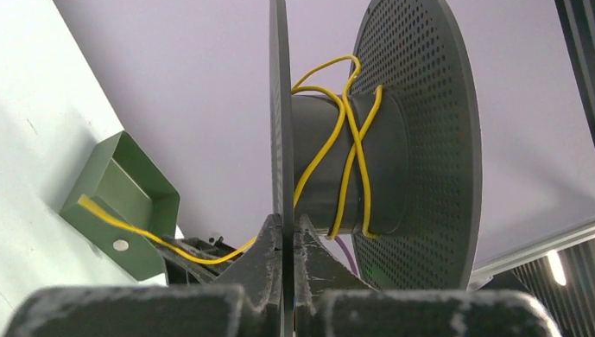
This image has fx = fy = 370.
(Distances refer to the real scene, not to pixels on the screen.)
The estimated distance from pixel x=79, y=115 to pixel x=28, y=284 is 33.3 cm.
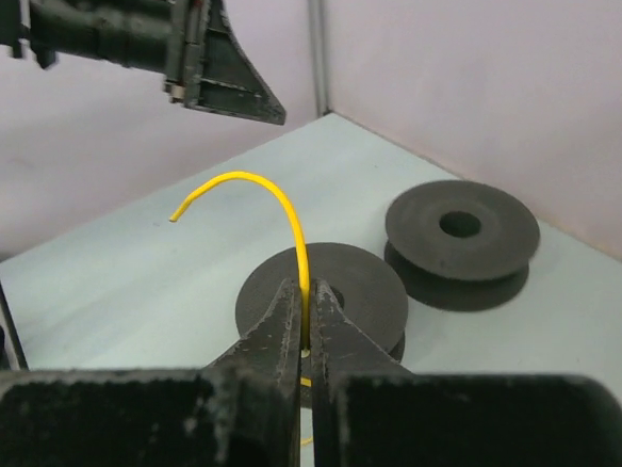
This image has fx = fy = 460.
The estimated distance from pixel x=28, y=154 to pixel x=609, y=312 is 87.3 cm.
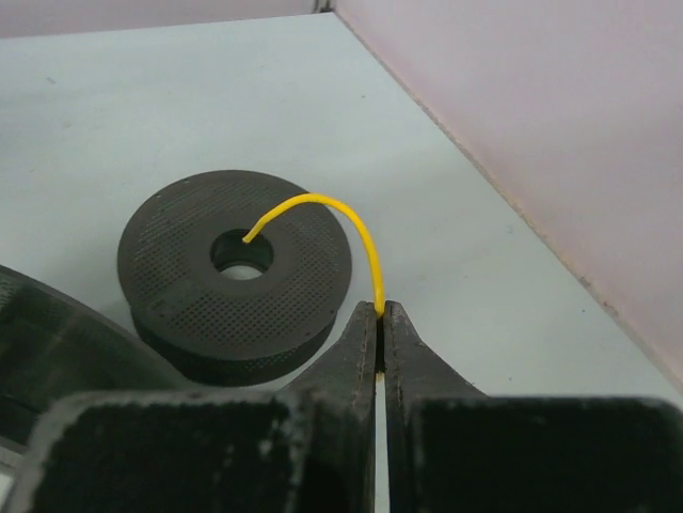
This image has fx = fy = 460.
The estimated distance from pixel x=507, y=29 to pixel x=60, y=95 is 54.8 cm.
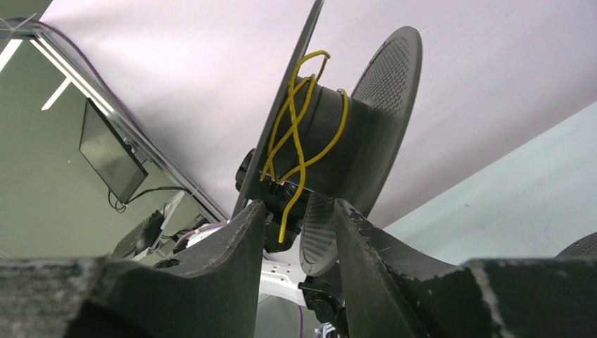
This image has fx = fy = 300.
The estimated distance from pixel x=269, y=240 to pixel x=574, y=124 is 65.3 cm.
